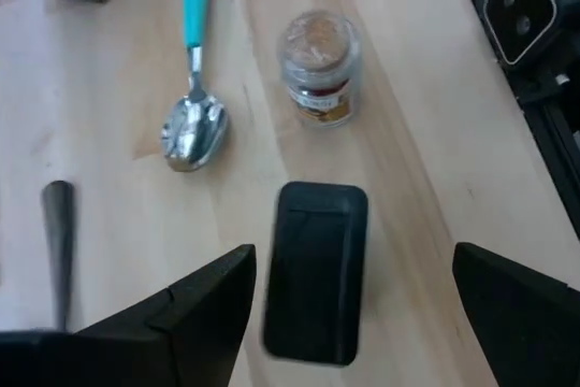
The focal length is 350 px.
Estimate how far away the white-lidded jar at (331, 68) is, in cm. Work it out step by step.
Actual span ≈ 3.6 cm
Opposite edges: (281, 68), (359, 68)
Span in pixels = 359 - 281 = 78 px
Depth = focal length × actual span / span in pixels = 350 × 3.6 / 78 = 16.2 cm
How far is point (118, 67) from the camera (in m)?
0.225
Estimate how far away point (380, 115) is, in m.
0.203
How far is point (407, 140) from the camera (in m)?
0.199
